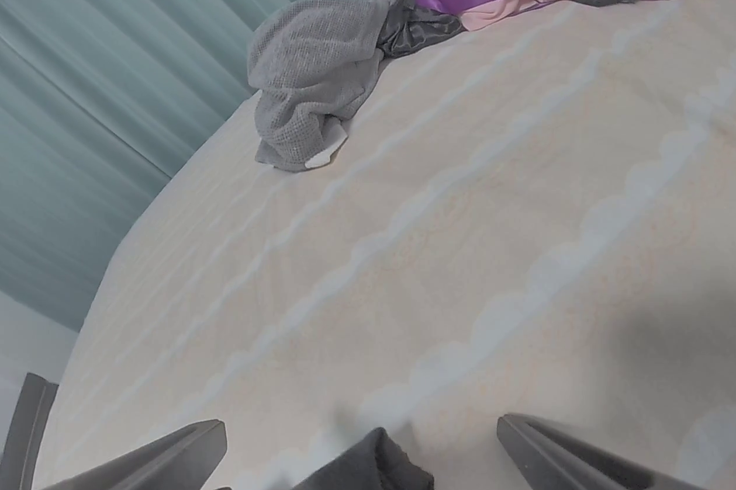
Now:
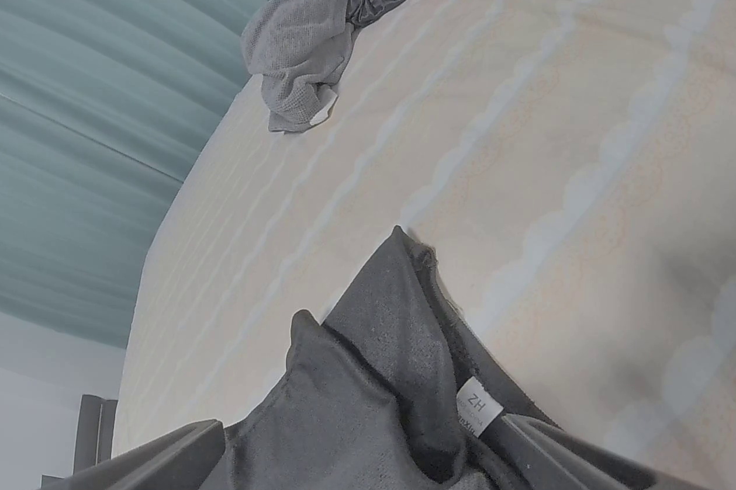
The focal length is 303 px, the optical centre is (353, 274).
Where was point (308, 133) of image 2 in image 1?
[301, 176]
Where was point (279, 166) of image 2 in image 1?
[257, 209]
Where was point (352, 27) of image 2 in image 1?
[381, 55]
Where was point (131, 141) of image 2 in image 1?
[126, 124]
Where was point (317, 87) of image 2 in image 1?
[323, 119]
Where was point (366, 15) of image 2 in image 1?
[401, 44]
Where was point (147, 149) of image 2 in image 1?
[141, 136]
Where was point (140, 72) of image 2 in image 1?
[151, 55]
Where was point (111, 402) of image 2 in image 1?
[54, 388]
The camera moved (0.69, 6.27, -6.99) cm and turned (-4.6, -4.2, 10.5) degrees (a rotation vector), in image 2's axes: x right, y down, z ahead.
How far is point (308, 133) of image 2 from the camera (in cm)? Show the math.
Match in image 1: (301, 176)
Lens distortion: too large to triangulate
Depth ≈ 33.4 cm
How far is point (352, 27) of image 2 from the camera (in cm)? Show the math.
Match in image 1: (381, 55)
Lens distortion: too large to triangulate
Depth ≈ 35.5 cm
